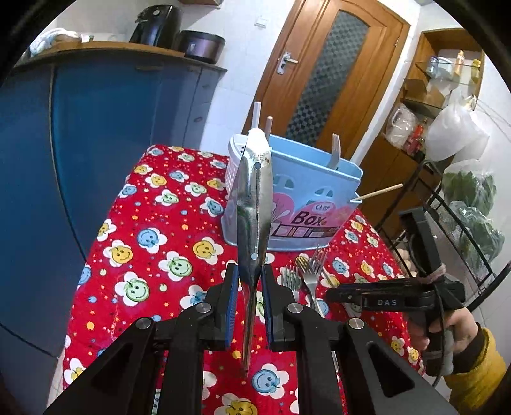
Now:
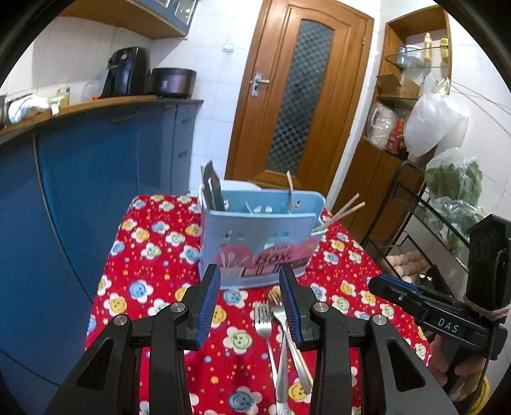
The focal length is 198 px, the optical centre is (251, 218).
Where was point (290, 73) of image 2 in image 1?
[319, 58]
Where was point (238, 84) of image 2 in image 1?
[265, 59]
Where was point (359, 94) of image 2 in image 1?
[383, 91]
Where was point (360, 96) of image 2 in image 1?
[384, 93]
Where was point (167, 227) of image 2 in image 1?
[186, 176]
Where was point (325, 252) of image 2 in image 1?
[346, 230]
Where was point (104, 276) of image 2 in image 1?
[108, 220]
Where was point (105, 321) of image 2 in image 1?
[103, 274]
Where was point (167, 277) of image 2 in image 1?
[184, 227]
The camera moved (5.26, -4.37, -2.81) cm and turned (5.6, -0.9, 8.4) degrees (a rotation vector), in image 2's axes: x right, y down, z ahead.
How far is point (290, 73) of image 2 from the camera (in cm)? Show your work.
Same point in image 1: (319, 58)
Lens distortion: too large to triangulate
Depth ≈ 110.2 cm
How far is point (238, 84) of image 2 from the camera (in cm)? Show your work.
Same point in image 1: (265, 59)
Lens distortion: too large to triangulate
Depth ≈ 118.1 cm
